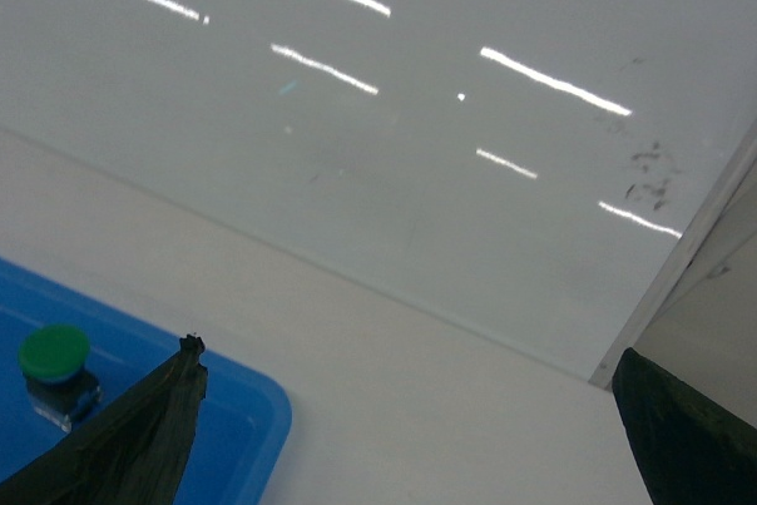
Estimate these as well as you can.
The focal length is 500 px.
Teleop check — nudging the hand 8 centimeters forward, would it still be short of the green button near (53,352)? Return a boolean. true
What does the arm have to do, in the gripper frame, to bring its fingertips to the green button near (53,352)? 7.7 inches to the left / 5.1 inches down / 5.8 inches forward
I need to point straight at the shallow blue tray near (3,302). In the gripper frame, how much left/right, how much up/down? 11.4 inches to the left / 6.1 inches down
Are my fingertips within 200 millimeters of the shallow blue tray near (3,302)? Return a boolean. false
